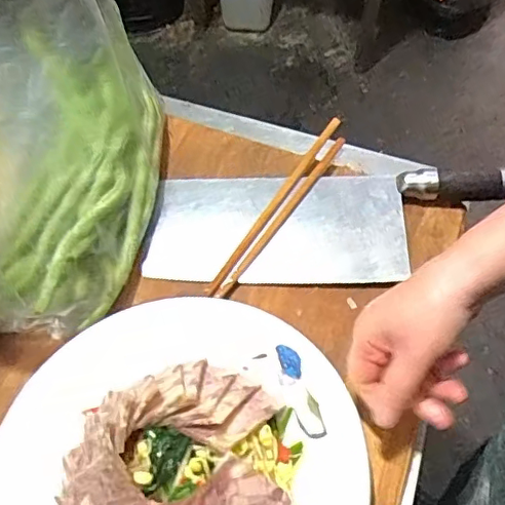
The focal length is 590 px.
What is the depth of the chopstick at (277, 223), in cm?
51.5
